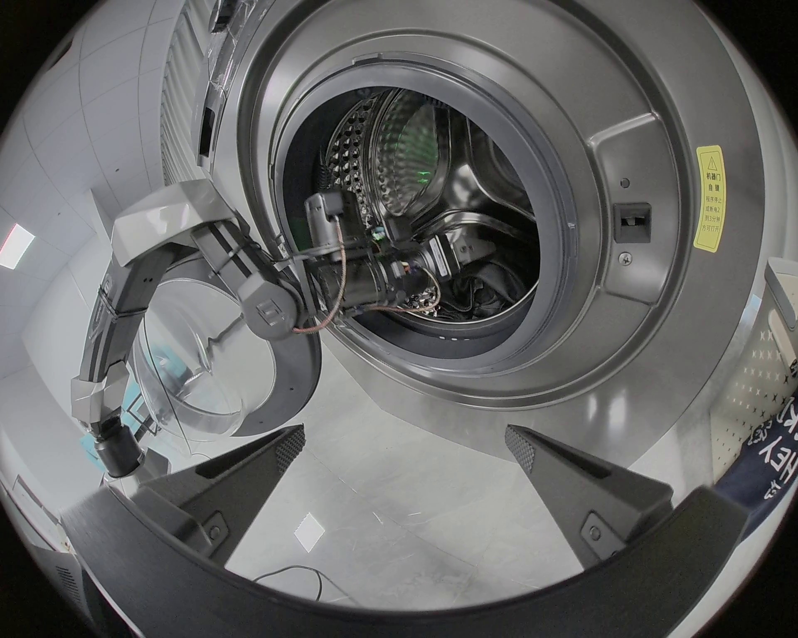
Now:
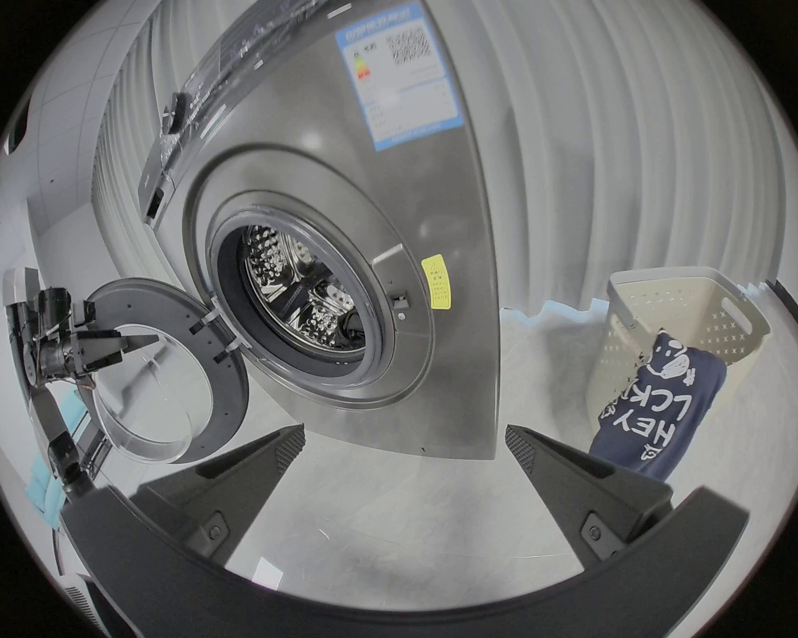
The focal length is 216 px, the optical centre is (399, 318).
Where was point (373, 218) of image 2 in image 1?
[602, 55]
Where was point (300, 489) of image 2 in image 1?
[366, 477]
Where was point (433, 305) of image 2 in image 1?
[696, 241]
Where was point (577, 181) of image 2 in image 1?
out of view
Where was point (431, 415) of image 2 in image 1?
[575, 426]
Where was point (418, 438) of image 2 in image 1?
hidden
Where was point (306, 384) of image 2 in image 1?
[398, 362]
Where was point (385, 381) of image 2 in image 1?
[533, 374]
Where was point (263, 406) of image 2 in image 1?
[335, 376]
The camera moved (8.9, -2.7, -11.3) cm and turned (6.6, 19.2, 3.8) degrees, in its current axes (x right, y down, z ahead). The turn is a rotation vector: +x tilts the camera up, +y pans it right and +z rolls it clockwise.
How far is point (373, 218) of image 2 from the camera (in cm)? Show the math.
In image 1: (602, 55)
Lens distortion: too large to triangulate
Depth by eye ~ 17.9 cm
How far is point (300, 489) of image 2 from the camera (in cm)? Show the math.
In image 1: (366, 477)
Lens distortion: too large to triangulate
Depth by eye ~ 48.8 cm
